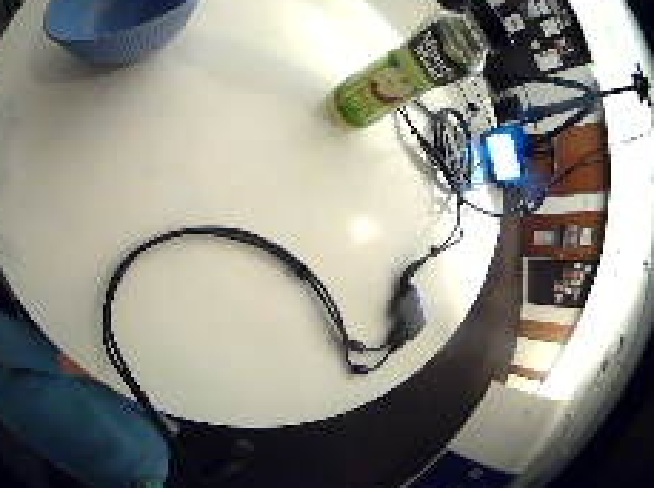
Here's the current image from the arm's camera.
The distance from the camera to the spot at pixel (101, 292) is twelve centimetres.
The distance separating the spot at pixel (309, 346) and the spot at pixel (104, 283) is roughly twenty-one centimetres.
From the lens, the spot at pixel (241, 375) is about twenty centimetres away.
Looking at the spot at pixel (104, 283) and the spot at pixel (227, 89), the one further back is the spot at pixel (227, 89).
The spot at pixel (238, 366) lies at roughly twenty centimetres from the camera.
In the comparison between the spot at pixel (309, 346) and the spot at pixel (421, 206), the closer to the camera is the spot at pixel (309, 346).
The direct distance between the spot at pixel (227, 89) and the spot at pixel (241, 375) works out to twenty-nine centimetres.
